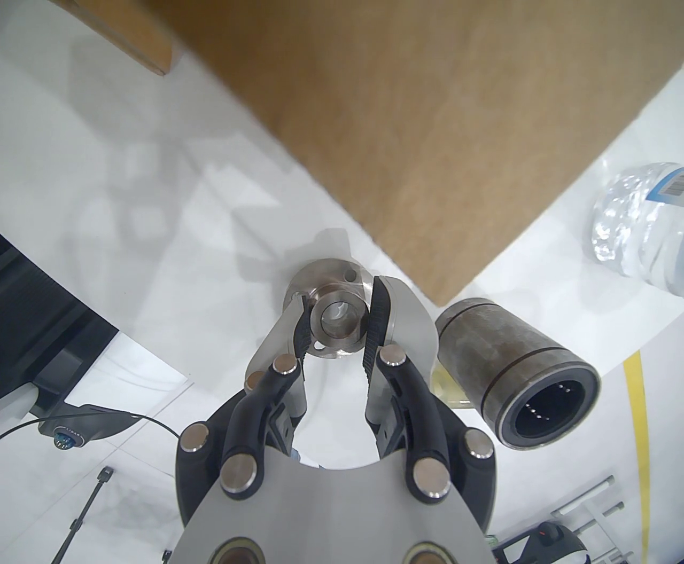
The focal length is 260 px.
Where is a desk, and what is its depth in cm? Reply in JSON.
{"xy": [160, 213], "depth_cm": 12.6}
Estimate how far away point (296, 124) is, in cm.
11.9
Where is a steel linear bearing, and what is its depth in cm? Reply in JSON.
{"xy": [512, 368], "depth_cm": 10.9}
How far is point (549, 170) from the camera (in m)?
0.141
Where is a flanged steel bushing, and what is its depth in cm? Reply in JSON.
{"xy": [331, 282], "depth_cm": 11.8}
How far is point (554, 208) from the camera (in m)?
0.150
